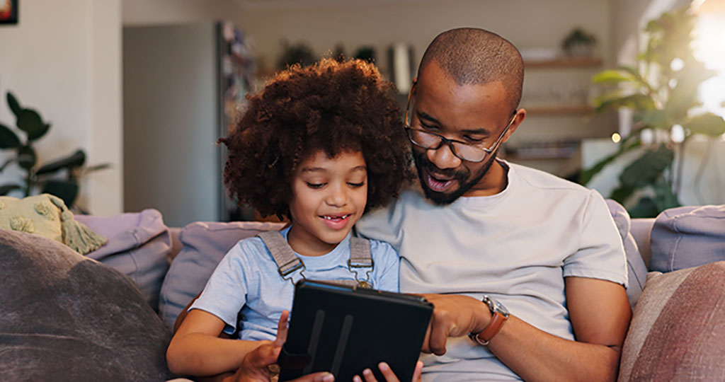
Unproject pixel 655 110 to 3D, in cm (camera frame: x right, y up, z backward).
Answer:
(152, 42, -322)

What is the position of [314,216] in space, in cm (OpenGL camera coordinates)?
(-9, -5, -121)

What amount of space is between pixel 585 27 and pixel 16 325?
6.24m

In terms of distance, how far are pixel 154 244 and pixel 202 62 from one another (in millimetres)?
2938

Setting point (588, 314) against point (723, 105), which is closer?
point (588, 314)

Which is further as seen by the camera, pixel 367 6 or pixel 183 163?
pixel 367 6

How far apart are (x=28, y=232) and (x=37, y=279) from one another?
280 millimetres

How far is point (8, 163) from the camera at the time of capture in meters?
3.08

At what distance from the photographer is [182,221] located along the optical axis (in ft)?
14.5

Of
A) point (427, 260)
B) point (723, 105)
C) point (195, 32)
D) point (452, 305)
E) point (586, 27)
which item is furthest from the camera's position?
point (586, 27)

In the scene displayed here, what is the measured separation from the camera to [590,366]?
1150mm

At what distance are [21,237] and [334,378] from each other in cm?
71

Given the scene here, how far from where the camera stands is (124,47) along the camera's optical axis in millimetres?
4336

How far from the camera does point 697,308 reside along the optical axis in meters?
1.04

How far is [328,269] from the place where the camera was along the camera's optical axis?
1282mm

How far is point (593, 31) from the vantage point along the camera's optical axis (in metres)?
6.29

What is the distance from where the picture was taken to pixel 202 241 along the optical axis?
1610 mm

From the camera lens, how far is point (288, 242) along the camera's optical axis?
1341 mm

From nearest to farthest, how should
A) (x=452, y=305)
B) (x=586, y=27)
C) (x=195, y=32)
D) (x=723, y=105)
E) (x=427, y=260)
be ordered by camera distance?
(x=452, y=305) < (x=427, y=260) < (x=723, y=105) < (x=195, y=32) < (x=586, y=27)

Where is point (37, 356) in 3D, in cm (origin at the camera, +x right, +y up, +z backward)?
(-56, -29, -107)

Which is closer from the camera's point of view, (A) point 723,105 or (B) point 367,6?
(A) point 723,105

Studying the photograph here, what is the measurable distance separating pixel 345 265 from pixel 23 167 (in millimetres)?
2456

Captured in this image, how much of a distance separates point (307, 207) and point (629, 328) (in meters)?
0.66
